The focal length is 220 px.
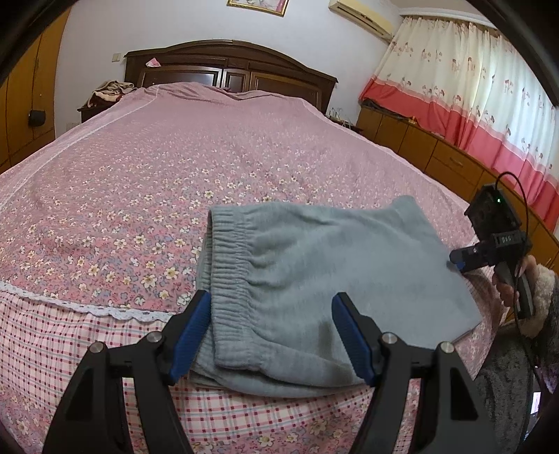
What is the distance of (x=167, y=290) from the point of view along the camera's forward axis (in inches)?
6.21

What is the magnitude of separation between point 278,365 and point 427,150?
7.629ft

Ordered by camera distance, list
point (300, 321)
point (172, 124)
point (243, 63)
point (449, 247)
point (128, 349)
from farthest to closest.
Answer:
point (243, 63) > point (172, 124) > point (449, 247) > point (300, 321) > point (128, 349)

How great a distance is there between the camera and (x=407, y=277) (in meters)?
0.204

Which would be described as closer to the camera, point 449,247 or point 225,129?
point 449,247

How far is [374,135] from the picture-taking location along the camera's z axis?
218.9cm

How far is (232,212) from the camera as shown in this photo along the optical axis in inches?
7.55

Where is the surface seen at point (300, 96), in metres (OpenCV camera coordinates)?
(0.337, -1.577, 1.989)

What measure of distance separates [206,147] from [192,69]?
6.258 feet

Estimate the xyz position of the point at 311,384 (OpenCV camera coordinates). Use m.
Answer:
(0.027, 0.095, 0.113)

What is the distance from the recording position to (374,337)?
0.256ft

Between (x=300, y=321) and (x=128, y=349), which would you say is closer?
(x=128, y=349)

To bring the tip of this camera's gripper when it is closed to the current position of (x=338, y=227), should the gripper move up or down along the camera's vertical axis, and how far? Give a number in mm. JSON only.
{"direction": "up", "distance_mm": 46}

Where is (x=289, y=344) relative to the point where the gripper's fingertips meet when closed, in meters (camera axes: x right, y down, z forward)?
(0.013, 0.037, 0.002)

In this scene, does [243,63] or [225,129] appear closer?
[225,129]

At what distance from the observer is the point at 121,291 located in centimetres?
14.2

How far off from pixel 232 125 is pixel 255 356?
0.704m

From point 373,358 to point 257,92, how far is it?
209.8 centimetres

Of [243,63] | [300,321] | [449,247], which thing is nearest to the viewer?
[300,321]

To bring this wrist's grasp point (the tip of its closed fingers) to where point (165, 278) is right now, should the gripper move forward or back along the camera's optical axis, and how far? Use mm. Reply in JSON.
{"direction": "forward", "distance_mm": 34}

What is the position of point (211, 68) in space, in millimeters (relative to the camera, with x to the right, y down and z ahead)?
(-580, -1677, 1565)

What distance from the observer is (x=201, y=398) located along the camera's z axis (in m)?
0.106

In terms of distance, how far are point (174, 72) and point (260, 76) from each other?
875 mm

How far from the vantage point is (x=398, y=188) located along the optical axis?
46.0cm

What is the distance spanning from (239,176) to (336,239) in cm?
19.9

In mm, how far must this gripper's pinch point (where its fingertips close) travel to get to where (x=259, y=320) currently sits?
25

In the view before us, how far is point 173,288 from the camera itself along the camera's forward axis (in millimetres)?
161
